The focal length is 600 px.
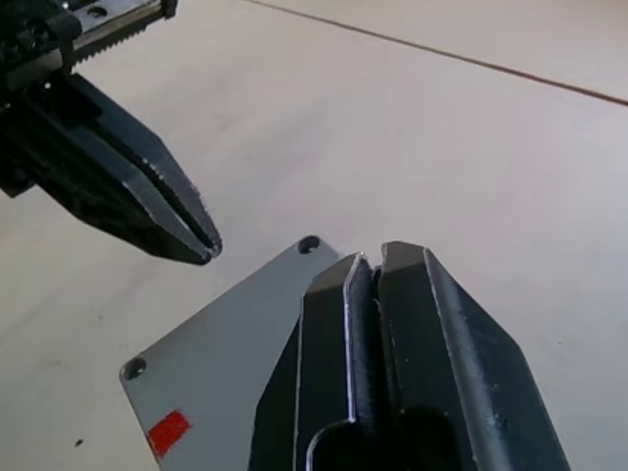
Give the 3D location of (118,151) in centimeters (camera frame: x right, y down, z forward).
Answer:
(-5.3, -2.3, 16.3)

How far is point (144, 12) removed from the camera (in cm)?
19.0

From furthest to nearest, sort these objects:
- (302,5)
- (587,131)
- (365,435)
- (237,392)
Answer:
1. (302,5)
2. (587,131)
3. (237,392)
4. (365,435)

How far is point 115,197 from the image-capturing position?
16.0 cm

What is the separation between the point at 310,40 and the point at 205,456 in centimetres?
31.8

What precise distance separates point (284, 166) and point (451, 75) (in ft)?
0.355

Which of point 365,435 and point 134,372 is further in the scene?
point 134,372

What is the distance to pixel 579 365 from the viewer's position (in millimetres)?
173

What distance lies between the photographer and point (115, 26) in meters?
0.184

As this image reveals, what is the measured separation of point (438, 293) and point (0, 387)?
0.224 m

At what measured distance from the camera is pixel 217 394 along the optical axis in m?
0.137

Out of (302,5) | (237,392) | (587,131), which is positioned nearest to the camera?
(237,392)

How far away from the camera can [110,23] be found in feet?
0.601

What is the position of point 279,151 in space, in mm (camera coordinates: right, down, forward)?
(-17, -41, 294)

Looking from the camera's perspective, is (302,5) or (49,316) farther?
(302,5)

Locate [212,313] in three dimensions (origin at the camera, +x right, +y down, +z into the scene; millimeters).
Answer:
(-26, 20, 157)

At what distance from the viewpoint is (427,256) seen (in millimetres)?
85

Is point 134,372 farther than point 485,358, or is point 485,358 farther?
point 134,372

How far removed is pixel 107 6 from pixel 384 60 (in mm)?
196

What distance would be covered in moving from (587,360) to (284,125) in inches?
7.66

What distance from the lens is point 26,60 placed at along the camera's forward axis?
16.5cm

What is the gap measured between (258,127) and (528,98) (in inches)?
5.40

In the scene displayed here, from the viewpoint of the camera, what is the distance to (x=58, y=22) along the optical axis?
171mm
